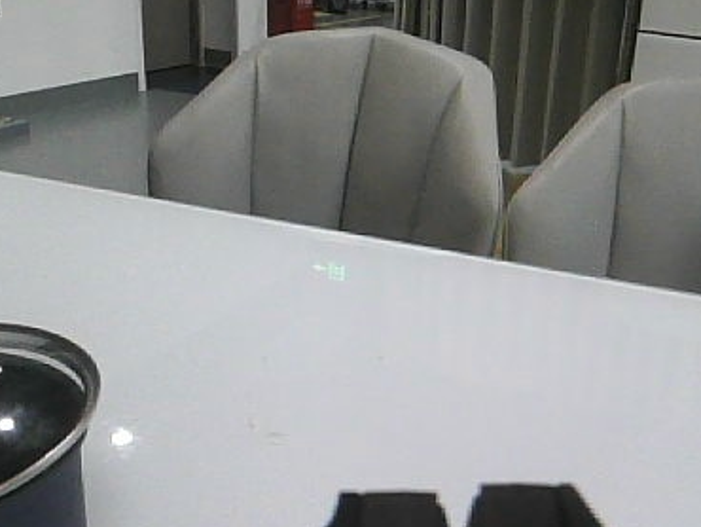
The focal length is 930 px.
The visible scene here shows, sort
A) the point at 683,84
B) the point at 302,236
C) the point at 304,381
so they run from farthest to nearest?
the point at 683,84 > the point at 302,236 > the point at 304,381

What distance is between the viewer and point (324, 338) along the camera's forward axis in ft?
2.467

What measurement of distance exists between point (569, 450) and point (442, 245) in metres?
0.591

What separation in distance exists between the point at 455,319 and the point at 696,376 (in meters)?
0.203

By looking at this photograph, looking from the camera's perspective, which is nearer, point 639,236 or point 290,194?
point 639,236

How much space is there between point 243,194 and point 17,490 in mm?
930

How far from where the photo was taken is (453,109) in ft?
3.928

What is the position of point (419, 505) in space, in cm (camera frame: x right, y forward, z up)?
(0.9, 11.4, -3.0)

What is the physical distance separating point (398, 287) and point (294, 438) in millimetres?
280

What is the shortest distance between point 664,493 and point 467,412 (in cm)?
14.6

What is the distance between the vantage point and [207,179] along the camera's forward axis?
1274mm

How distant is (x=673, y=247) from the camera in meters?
1.131

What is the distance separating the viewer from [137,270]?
0.877m

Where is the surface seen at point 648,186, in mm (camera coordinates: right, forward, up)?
(368, 1130, 95)

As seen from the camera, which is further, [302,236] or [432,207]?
[432,207]

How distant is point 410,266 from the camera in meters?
0.910

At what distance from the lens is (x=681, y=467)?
58.0cm

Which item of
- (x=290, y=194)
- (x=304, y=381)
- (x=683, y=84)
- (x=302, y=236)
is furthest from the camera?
(x=290, y=194)

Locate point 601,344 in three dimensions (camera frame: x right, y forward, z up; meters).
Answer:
(0.207, 0.753, -0.066)

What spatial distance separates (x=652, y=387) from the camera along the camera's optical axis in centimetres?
68.3

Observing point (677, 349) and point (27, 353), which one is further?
point (677, 349)

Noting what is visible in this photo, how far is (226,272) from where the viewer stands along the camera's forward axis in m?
0.879

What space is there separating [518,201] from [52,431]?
77.6 cm
